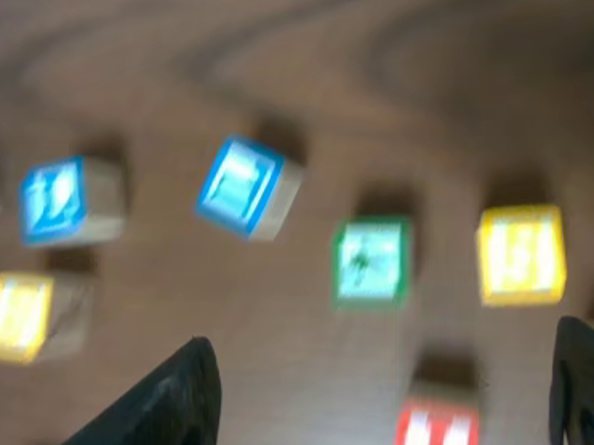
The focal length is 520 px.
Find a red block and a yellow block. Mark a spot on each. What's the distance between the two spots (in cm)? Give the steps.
Red block: at (433, 440), depth ≈ 19.5 cm
Yellow block: at (519, 255), depth ≈ 19.9 cm
Gap in the image plane ≈ 7.7 cm
Depth gap = 19.9 − 19.5 = 0.4 cm
Distance = √(gap in the image plane² + depth gap²) = √(7.7² + 0.4²) = 7.7 cm
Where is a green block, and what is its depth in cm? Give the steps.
Pixel: (373, 260)
Edge pixels: (333, 260), (410, 260)
Apparent span = 410 − 333 = 77 px
True span ≈ 3.1 cm
Distance = focal length × true span / apparent span = 520 × 3.1 / 77 = 20.9 cm
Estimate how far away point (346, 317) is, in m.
0.24
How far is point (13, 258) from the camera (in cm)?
27.1
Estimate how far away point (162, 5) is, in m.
0.28
